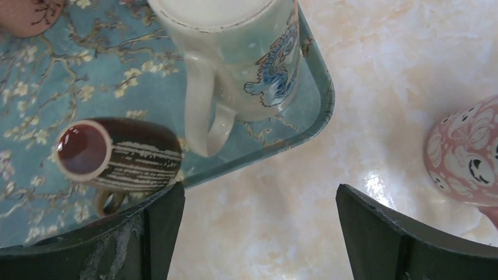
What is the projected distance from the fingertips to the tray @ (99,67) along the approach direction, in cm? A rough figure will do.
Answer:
Around 17 centimeters to go.
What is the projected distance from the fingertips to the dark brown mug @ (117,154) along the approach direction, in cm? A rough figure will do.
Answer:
Around 4 centimeters to go.
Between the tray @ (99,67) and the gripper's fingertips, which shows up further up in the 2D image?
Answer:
In the 2D image, the tray @ (99,67) appears further up.
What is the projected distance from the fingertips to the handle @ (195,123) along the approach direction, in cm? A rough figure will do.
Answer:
Around 5 centimeters to go.
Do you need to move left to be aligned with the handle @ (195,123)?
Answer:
yes
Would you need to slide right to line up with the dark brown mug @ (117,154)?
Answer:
no
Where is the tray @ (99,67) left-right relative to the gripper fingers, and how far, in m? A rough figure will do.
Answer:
0.17 meters to the left or so.
